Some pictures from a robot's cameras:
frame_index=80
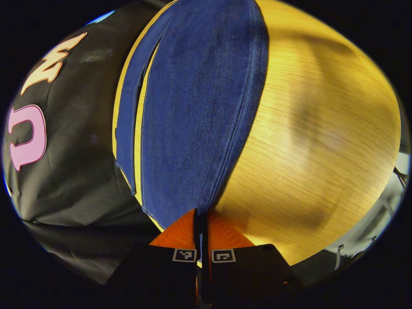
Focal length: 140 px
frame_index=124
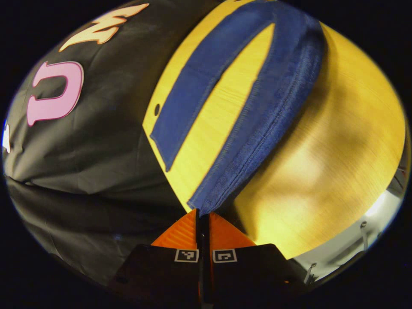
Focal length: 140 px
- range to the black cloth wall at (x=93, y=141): 554 millimetres
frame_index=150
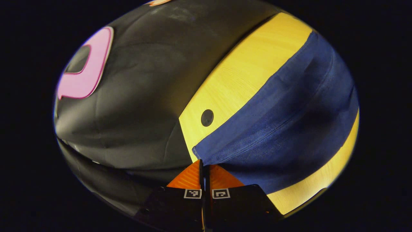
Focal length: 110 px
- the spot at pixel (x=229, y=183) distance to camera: 74 millimetres
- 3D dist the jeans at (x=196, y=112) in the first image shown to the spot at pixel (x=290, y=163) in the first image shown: 96 millimetres
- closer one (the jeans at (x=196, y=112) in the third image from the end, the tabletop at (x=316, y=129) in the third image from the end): the tabletop
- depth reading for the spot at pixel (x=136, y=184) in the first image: 332 millimetres
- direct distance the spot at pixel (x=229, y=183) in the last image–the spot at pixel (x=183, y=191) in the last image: 42 millimetres
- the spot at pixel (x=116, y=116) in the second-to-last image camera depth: 577 millimetres
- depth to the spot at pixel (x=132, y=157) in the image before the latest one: 793 millimetres
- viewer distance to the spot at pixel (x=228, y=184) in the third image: 73 millimetres
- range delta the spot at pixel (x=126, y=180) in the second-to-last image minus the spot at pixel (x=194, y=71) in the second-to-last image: 540 millimetres
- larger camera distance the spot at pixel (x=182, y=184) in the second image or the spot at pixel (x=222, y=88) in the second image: the spot at pixel (x=182, y=184) in the second image
